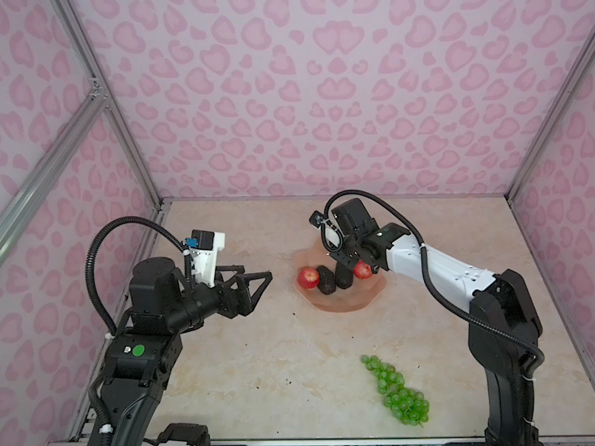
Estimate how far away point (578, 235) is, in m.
0.98
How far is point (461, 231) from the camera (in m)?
1.15
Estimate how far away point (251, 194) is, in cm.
126.3
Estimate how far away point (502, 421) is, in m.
0.62
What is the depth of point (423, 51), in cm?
91.8
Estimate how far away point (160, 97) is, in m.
0.99
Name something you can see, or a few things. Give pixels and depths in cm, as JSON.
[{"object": "green grape bunch", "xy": [410, 406], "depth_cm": 78.6}]
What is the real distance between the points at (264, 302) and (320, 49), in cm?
65.8
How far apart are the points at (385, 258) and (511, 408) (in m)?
0.31
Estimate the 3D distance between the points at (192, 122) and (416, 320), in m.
0.82
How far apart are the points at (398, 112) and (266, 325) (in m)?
0.68
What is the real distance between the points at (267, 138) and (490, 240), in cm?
74.0
